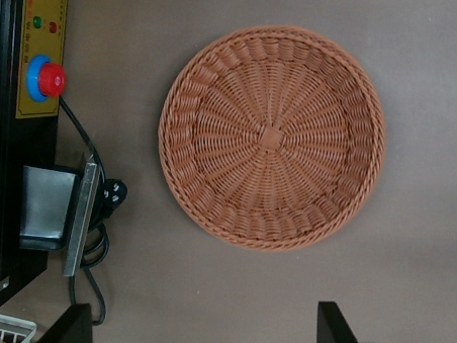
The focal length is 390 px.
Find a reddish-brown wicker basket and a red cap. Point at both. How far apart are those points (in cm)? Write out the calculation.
Reddish-brown wicker basket: at (271, 132), depth: about 54.5 cm
Red cap: at (51, 75), depth: about 46.9 cm
Difference in the image plane: about 27.5 cm
Depth difference = 54.5 - 46.9 = 7.6 cm
Straight-line distance = sqrt(difference in the image plane^2 + depth difference^2) = sqrt(27.5^2 + 7.6^2) = 28.5 cm
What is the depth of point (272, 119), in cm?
54.4
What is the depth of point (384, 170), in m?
0.56
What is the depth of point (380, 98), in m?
0.55
